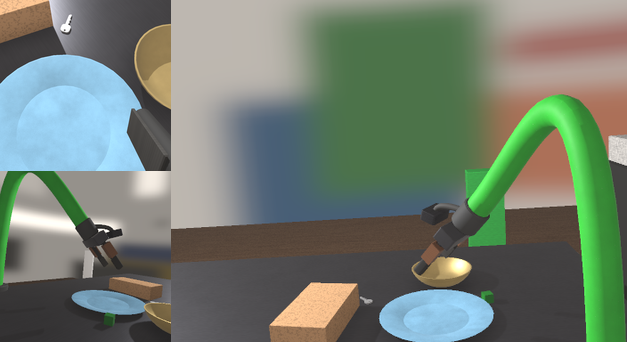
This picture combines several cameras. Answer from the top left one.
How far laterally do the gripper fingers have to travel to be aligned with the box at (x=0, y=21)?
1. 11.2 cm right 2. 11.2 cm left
2. 11.2 cm left
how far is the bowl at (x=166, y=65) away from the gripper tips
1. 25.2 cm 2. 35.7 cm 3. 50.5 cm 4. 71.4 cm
1. 25.2 cm
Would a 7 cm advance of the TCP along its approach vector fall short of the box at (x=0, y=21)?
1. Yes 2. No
1. Yes
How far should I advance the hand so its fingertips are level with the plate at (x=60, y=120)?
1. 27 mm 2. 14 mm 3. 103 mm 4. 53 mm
3. 103 mm
